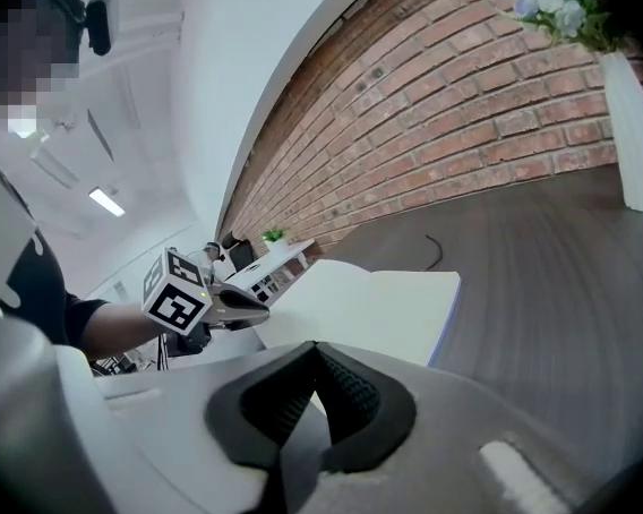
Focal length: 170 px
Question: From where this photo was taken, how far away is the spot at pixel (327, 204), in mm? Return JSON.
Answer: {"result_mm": 800}

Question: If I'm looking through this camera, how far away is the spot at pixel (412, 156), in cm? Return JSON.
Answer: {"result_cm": 44.8}

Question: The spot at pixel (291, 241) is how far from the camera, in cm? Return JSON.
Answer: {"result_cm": 123.9}

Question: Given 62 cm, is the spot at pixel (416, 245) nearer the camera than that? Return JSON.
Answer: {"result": true}

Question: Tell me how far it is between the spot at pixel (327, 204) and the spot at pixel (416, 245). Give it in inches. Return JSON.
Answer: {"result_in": 21.8}

